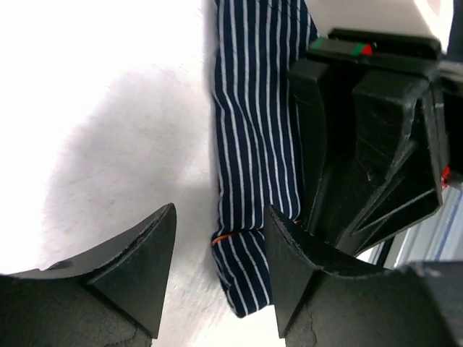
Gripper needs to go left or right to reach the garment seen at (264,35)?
right
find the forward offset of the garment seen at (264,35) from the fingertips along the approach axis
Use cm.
8.7 centimetres
